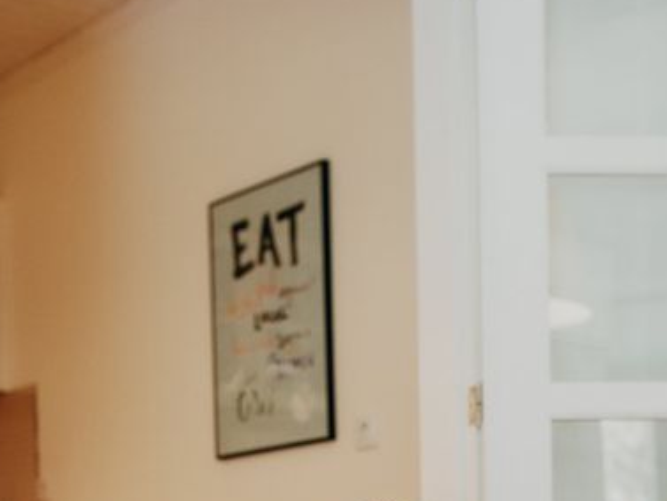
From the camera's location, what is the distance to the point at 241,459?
5012 millimetres

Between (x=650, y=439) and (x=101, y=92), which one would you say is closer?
(x=650, y=439)

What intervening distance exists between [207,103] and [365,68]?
82 centimetres

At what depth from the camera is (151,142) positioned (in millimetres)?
5642

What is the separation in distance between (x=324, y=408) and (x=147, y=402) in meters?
1.06

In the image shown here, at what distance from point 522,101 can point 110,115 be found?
273 cm

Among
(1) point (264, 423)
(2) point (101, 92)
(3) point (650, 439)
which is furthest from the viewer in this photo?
(2) point (101, 92)

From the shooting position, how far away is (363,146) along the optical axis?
4.66 m

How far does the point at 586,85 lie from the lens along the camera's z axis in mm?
3501

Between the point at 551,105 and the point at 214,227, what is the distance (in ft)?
6.36

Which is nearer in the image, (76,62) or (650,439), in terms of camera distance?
(650,439)

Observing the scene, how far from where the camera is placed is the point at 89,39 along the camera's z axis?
6.05m

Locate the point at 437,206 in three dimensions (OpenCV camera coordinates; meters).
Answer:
(0.22, -0.09, 3.54)

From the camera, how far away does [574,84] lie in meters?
3.50

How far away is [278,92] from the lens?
5.03 meters

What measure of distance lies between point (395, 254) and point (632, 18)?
118 centimetres

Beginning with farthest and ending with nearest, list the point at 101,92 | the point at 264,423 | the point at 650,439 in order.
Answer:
the point at 101,92 → the point at 264,423 → the point at 650,439

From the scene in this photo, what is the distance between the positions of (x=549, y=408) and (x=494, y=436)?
5.0 inches

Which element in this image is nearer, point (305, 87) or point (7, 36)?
point (305, 87)

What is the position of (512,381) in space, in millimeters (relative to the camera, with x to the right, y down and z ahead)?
(355, 260, 3337)

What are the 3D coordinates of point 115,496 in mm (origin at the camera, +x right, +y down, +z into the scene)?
(-740, 836, 5676)

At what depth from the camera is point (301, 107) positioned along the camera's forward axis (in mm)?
4920

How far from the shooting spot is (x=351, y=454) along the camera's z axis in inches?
180
